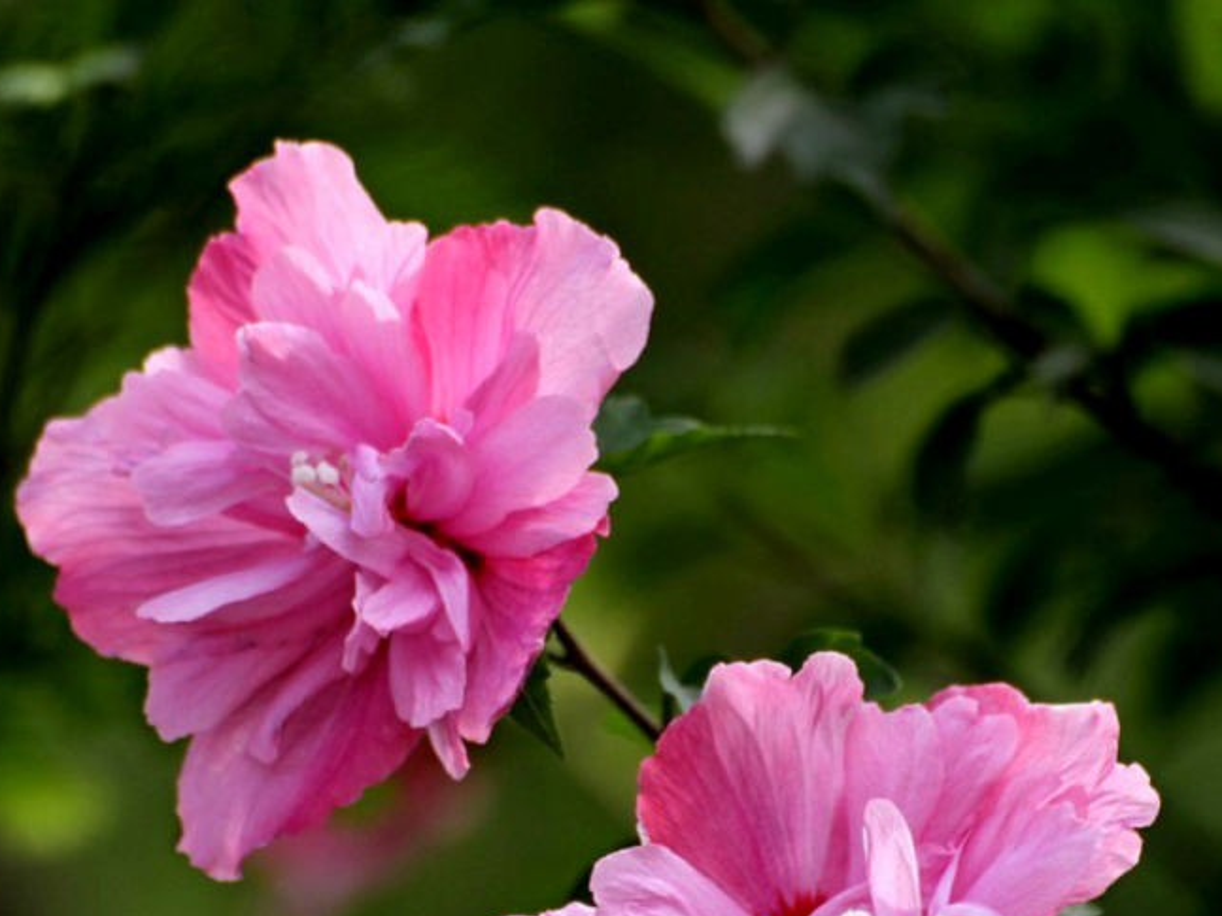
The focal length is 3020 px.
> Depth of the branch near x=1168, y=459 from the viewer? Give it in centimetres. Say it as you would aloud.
Fifty-five centimetres.
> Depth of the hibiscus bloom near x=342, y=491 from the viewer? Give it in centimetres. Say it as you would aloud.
Forty-two centimetres.
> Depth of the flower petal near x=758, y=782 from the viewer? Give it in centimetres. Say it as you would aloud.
Forty centimetres.
